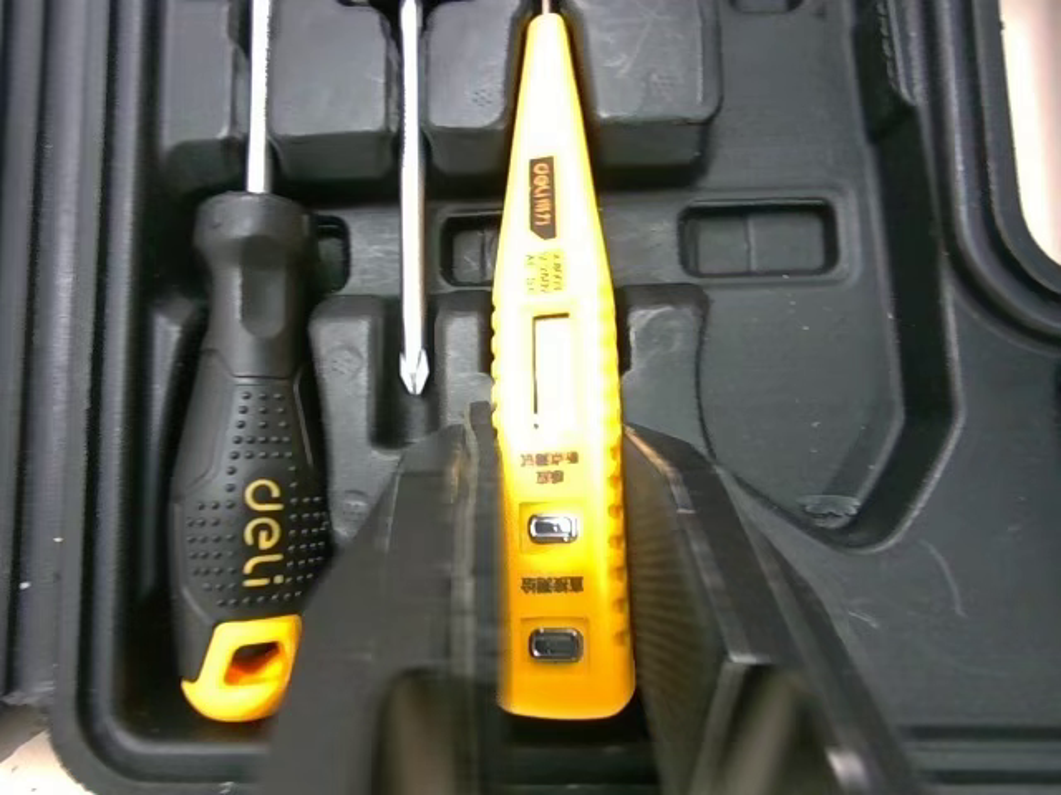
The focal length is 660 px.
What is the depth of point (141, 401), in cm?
11.2
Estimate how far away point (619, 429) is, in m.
0.095
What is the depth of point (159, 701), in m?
0.106
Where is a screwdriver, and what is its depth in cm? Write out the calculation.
Position in the image: (557, 413)
Opposite edges: (495, 361), (618, 359)
Span in the image = √((618 - 495)² + (361 - 359)²) = 123 px
True span ≈ 1.8 cm
Depth = focal length × true span / span in the image = 660 × 1.8 / 123 = 9.7 cm
